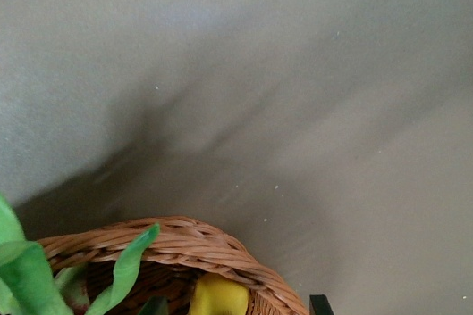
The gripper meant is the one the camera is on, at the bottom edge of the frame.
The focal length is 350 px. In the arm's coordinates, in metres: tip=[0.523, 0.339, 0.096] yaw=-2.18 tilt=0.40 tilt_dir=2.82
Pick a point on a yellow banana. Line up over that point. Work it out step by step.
Yellow banana: at (218, 306)
Where the gripper would land: (233, 260)
Offset right in the picture ≈ -0.011 m
Offset up in the picture ≈ -0.023 m
Picture right, in the arm's axes = (cos(yaw), sin(yaw)) = (cos(-2.18), sin(-2.18)) = (-0.572, -0.820)
Picture up, in the arm's axes = (-sin(yaw), cos(yaw)) = (0.820, -0.572)
Move = offset right × picture right + offset up × picture up = -0.011 × (-0.572, -0.820) + (-0.023) × (0.820, -0.572) = (-0.013, 0.022) m
New position = tip + move = (0.523, 0.339) + (-0.013, 0.022) = (0.510, 0.361) m
Length of the move = √((-0.013)² + 0.022²) = 0.026 m
Lined up already (within 0.02 m)? 0.026 ≥ 0.02, so no
